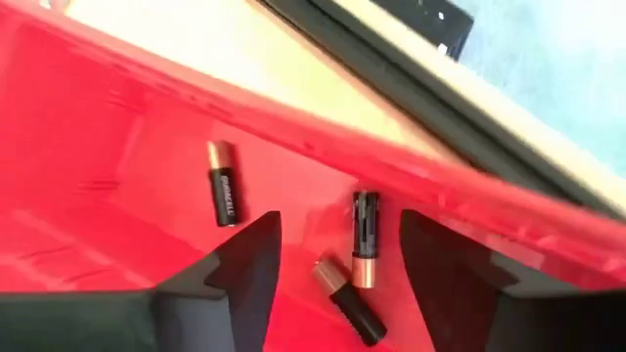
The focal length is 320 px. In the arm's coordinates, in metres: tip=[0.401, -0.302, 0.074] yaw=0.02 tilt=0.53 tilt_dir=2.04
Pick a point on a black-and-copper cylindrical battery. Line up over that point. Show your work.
Black-and-copper cylindrical battery: at (220, 161)
Going straight down, the gripper lands at: (359, 223)
Error right in the image: about -0.078 m
Error up in the image: about 0.035 m
Image right, in the arm's axes = (cos(yaw), sin(yaw)) = (cos(0.02), sin(0.02)) = (1.000, 0.020)
Image up, in the arm's axes = (-sin(yaw), cos(yaw)) = (-0.020, 1.000)
Move = error right * image right + error up * image up = -0.078 * (1.000, 0.020) + 0.035 * (-0.020, 1.000) = (-0.079, 0.033) m
New position = tip + move = (0.401, -0.302) + (-0.079, 0.033) = (0.322, -0.269) m
Distance to move = sqrt((-0.079)^2 + 0.033^2) = 0.086 m
Already lined up (within 0.02 m)? 0.086 >= 0.02, so no
